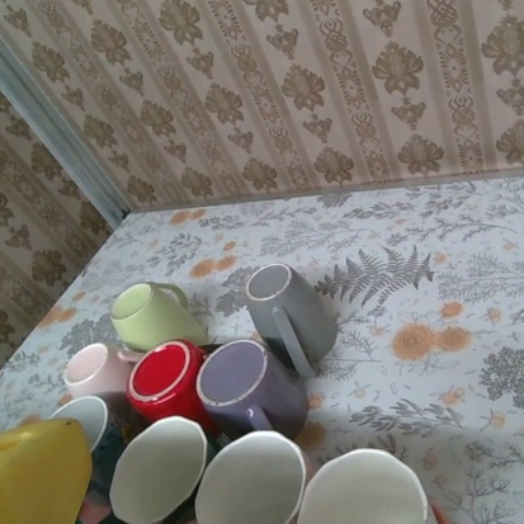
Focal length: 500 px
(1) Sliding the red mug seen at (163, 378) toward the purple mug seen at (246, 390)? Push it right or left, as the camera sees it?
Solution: Right
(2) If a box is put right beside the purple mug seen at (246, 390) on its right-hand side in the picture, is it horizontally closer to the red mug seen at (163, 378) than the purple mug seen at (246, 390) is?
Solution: No
